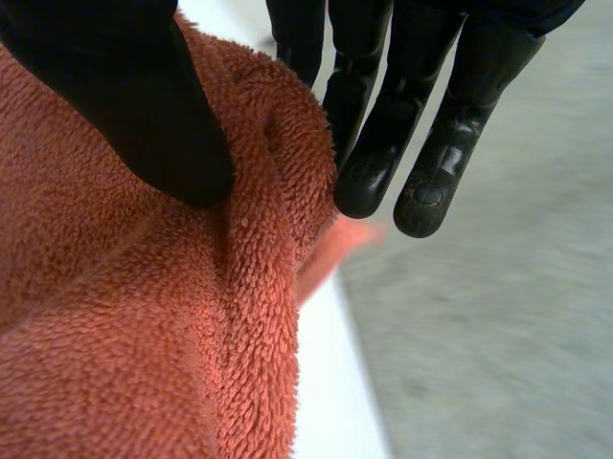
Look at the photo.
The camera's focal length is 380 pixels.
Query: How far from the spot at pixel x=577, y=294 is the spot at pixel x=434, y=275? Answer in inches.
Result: 7.2
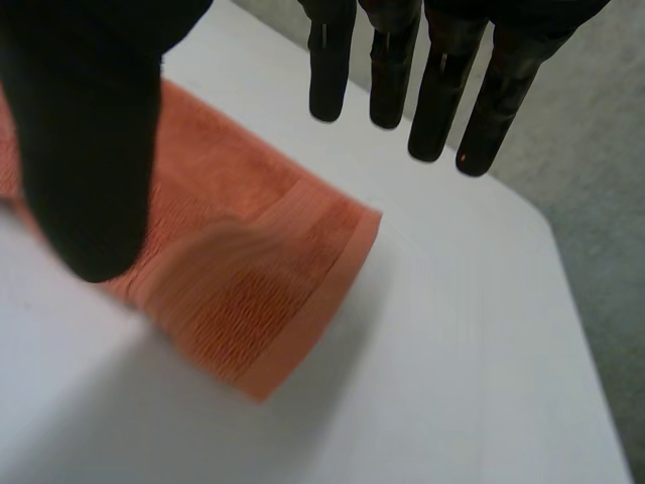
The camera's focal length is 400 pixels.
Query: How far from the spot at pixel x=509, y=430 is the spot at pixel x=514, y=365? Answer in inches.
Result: 2.4
